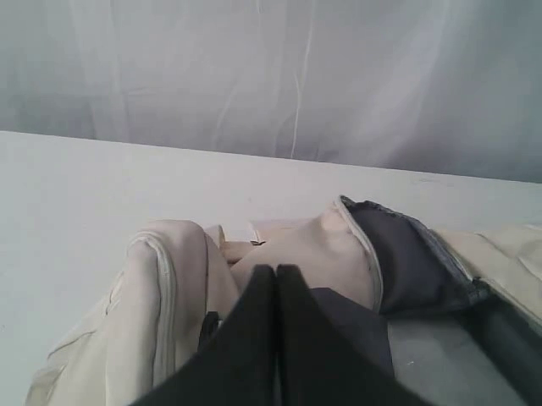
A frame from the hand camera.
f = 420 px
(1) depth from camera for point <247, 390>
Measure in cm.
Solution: about 6.2 centimeters
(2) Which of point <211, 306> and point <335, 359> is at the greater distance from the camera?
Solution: point <211, 306>
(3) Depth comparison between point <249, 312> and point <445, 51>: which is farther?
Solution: point <445, 51>
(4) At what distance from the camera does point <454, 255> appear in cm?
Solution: about 44.7 centimeters
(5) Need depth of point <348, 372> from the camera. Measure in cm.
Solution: about 6.8 centimeters
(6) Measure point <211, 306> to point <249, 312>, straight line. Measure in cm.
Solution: about 23.6 centimeters
